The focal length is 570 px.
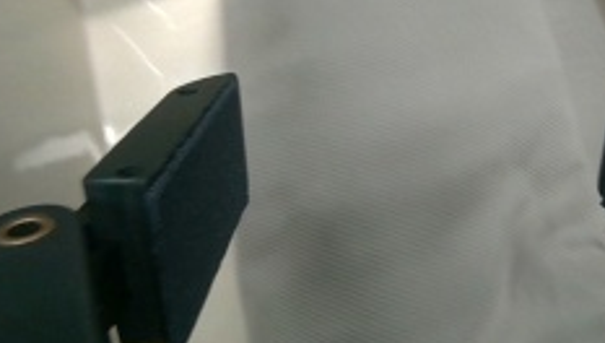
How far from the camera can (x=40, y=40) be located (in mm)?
166

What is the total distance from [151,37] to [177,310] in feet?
0.433

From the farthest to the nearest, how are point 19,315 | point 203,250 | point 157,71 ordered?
1. point 157,71
2. point 203,250
3. point 19,315

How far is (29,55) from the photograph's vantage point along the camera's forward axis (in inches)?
6.29

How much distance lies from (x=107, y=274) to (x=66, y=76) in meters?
0.114

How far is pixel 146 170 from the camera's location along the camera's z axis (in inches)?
2.99

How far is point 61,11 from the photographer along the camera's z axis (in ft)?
0.596

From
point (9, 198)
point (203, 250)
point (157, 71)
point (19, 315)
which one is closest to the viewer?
point (19, 315)

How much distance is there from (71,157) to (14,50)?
31 mm

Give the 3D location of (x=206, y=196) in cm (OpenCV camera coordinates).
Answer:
(-1.4, 0.4, 9.0)

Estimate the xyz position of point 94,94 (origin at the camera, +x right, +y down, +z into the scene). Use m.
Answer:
(-0.064, -0.025, 0.188)

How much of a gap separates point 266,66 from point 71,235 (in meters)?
0.119

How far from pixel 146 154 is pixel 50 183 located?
0.273 feet

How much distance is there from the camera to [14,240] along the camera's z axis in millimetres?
74

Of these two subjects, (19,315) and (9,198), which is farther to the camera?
(9,198)

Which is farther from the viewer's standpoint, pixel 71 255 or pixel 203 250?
pixel 203 250

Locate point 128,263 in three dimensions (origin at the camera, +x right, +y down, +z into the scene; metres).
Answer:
(-0.022, 0.012, 0.077)

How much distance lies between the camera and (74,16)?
0.188 m

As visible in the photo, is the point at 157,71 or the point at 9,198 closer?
the point at 9,198

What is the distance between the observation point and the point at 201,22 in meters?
0.196

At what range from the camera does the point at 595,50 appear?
0.613ft

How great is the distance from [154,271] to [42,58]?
11.1cm

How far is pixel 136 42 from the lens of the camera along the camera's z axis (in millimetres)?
193
